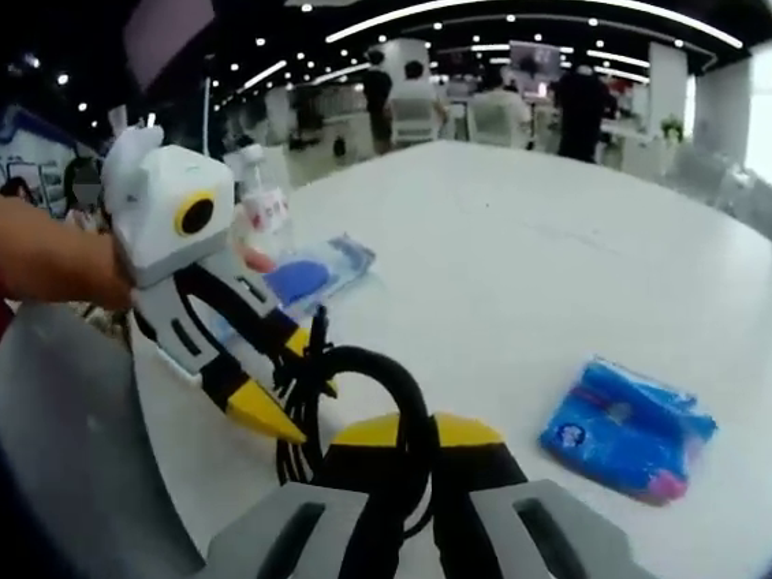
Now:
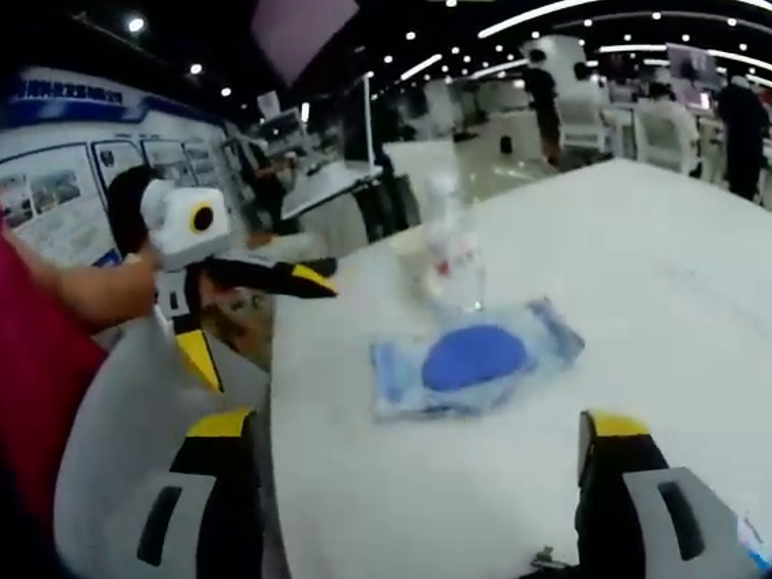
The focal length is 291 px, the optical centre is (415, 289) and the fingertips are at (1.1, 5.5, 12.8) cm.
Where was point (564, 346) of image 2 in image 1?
[359, 262]
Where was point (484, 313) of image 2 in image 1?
[295, 255]
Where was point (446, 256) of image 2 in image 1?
[257, 210]
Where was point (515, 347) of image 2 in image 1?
[320, 270]
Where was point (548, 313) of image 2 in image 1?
[346, 243]
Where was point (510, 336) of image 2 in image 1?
[315, 264]
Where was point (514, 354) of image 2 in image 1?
[319, 275]
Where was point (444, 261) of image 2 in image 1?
[256, 215]
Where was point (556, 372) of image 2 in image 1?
[353, 280]
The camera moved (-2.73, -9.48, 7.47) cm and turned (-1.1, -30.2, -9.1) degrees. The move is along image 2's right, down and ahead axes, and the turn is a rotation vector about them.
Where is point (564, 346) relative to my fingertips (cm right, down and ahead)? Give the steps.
In image 1: (359, 262)
Lens distortion: too large to triangulate
Depth ≈ 26.1 cm
Right of the camera ≈ 14.9 cm
Down from the camera ≈ 5.8 cm
Offset = (right, down, depth) - fingertips = (14.9, 5.8, 26.1) - (1.1, 5.5, 12.8) = (13.8, 0.3, 13.3) cm
Would the fingertips close on that exact spot? no
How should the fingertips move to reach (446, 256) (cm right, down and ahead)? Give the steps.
In image 1: (257, 210)
Lens distortion: too large to triangulate
Depth ≈ 31.4 cm
Right of the camera = (x - centre x) × depth / focal length = (446 - 415) × 31.4 / 291 = 3.3 cm
Down from the camera = (y - centre y) × depth / focal length = (256 - 289) × 31.4 / 291 = -3.6 cm
Offset = (right, down, depth) - fingertips = (3.3, -3.6, 31.4) - (1.1, 5.5, 12.8) = (2.2, -9.1, 18.6) cm
Would the fingertips close on that exact spot? no
